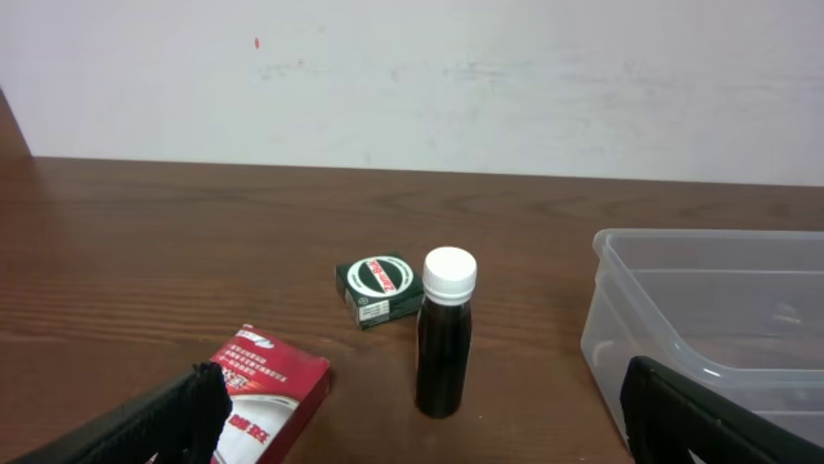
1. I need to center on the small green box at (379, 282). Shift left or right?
left
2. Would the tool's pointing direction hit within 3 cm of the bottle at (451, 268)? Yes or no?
no
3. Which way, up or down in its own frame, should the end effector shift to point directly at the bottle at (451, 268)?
down
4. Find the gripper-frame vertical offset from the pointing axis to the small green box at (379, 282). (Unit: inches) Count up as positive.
-4.7
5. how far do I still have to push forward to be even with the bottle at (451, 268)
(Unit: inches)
5.0
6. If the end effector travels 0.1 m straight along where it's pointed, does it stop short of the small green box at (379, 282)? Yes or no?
yes
